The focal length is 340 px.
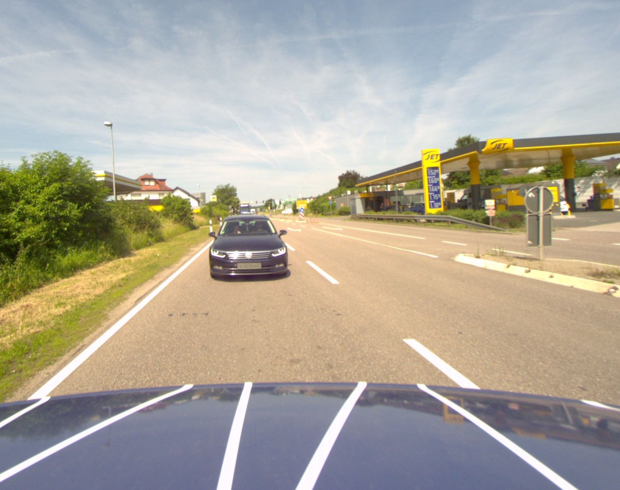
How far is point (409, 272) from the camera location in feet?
29.4

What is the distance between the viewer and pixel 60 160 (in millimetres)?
10068

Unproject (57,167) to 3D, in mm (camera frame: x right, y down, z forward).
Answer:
(-8622, -2600, 9989)

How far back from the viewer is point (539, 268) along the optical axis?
856 centimetres

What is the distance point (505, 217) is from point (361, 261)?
14.0 meters

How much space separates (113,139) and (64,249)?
17.2 meters

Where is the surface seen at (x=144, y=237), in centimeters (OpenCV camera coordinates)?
(-856, -35, 1617)

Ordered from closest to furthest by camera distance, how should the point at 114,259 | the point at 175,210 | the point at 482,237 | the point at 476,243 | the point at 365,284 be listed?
the point at 365,284 < the point at 114,259 < the point at 476,243 < the point at 482,237 < the point at 175,210

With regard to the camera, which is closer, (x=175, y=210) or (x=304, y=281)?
(x=304, y=281)

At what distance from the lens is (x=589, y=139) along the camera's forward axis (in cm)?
2898

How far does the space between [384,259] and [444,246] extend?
14.2 ft

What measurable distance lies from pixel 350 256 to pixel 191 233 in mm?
18097

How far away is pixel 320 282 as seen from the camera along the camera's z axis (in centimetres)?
807

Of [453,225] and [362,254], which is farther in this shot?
[453,225]

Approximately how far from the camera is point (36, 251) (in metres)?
7.84

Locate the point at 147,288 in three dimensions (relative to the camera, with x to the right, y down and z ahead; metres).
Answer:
(-3.78, 1.01, 7.36)

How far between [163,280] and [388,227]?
22329mm

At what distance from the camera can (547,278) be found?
297 inches

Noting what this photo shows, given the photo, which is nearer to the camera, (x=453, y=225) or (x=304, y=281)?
(x=304, y=281)

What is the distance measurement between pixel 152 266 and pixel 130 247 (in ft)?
17.1

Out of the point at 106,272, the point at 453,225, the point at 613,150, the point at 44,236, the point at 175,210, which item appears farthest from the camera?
the point at 613,150

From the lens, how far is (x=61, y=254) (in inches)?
378

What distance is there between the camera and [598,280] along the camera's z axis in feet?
22.5
